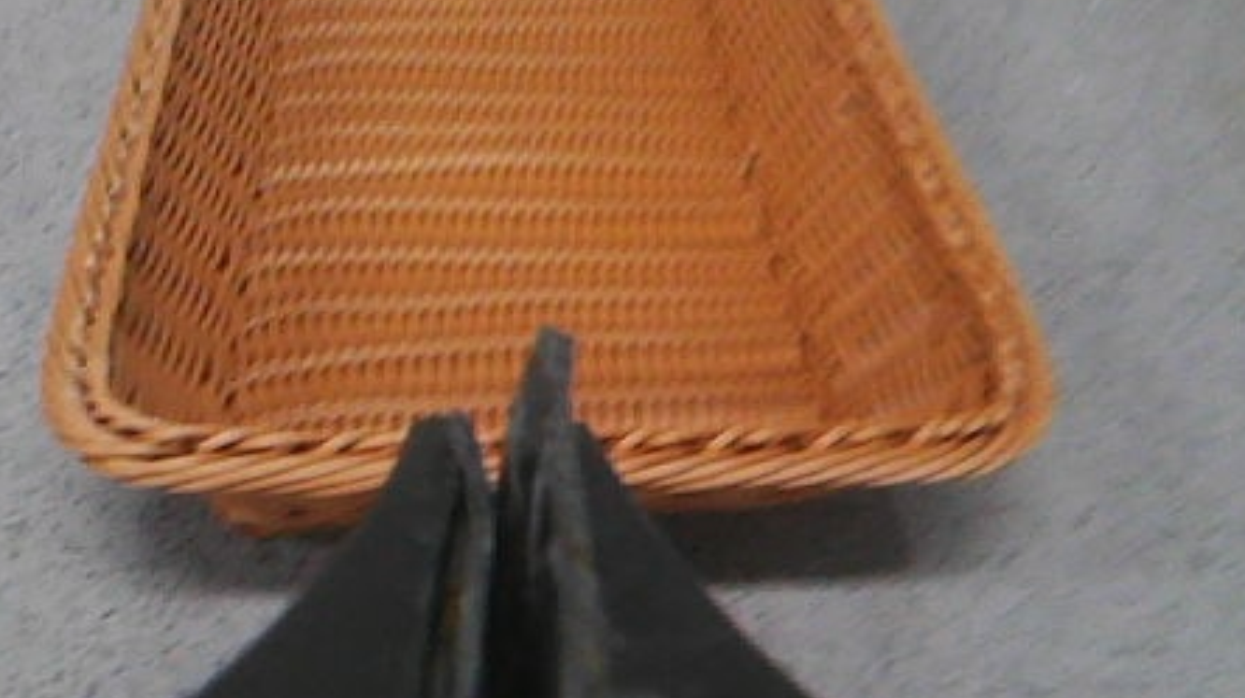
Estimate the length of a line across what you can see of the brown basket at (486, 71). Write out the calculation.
Actual span ≈ 24.4 cm
Edge pixels: (94, 178), (940, 135)
Span in pixels = sqrt((940 - 94)^2 + (178 - 135)^2) = 847 px
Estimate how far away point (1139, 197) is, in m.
0.496
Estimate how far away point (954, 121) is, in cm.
52.5
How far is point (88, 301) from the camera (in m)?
0.343
